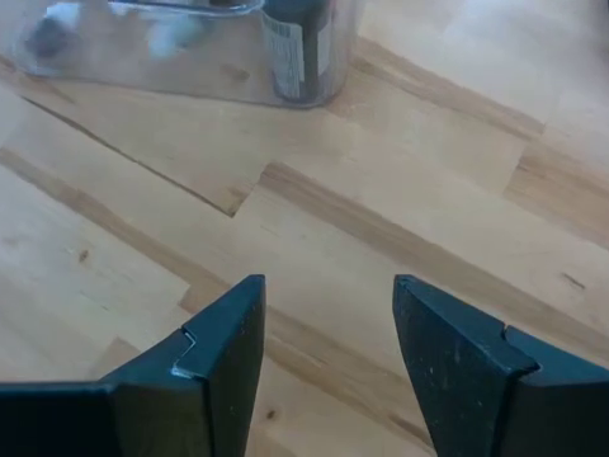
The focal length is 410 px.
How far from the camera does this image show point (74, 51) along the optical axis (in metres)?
0.28

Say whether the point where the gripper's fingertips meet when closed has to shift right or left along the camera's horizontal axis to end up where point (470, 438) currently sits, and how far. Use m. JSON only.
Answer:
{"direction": "right", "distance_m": 0.020}

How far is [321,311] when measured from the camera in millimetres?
225

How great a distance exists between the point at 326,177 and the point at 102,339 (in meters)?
0.15

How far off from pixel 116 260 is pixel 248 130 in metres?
0.11

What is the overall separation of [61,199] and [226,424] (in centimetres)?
22.6

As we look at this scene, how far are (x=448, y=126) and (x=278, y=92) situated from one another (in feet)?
0.35

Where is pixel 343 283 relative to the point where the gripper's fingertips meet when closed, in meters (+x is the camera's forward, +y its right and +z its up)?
(0.120, 0.012, -0.012)

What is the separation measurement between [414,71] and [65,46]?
0.23 meters

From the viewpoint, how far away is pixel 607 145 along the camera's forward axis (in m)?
0.25

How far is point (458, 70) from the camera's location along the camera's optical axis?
26.3 cm

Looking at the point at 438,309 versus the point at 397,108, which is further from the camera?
the point at 397,108

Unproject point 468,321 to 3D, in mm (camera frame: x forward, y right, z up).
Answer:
(77, 30, -17)

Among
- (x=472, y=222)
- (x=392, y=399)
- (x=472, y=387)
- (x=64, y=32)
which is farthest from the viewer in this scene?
(x=64, y=32)

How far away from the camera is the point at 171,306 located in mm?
228

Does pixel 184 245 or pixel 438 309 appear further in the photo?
pixel 184 245

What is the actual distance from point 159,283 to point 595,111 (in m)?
0.28

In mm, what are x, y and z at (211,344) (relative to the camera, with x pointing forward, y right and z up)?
(69, -16, -19)

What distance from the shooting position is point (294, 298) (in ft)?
0.75

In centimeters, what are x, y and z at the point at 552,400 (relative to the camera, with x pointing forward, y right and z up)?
(5.1, 3.0, -2.1)

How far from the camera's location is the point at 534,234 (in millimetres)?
234

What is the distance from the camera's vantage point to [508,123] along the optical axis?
25.3 centimetres

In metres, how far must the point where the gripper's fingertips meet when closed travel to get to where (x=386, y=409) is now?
0.13

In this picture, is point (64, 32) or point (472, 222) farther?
point (64, 32)

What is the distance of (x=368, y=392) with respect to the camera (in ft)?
0.70

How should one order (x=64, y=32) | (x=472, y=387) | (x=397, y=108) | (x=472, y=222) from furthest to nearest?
(x=64, y=32) → (x=397, y=108) → (x=472, y=222) → (x=472, y=387)

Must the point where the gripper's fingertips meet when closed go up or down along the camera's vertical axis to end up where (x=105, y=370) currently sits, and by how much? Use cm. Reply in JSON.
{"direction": "down", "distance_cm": 5.8}
